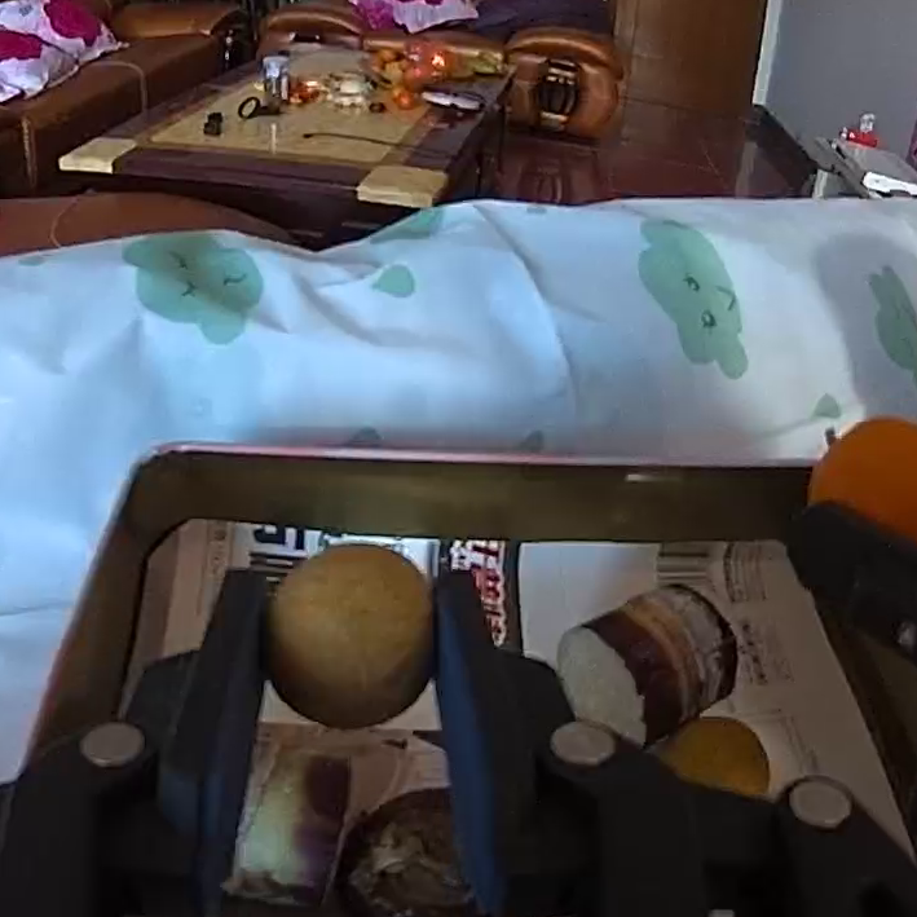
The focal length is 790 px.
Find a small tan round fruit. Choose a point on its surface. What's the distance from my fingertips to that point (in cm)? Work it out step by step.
Where the fingertips would meet: at (345, 601), depth ≈ 13.1 cm
Small tan round fruit: at (352, 617), depth ≈ 10.6 cm
Forward = object depth − fingertip depth = 10.6 − 13.1 = -2.5 cm
Right of the fingertips ≈ 0.1 cm
Down from the fingertips ≈ -0.4 cm
Distance = √(forward² + right² + down²) = √((-2.5)² + 0.1² + (-0.4)²) = 2.5 cm
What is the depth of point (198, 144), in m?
1.57
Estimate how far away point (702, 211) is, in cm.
29.2
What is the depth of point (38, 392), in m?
0.21
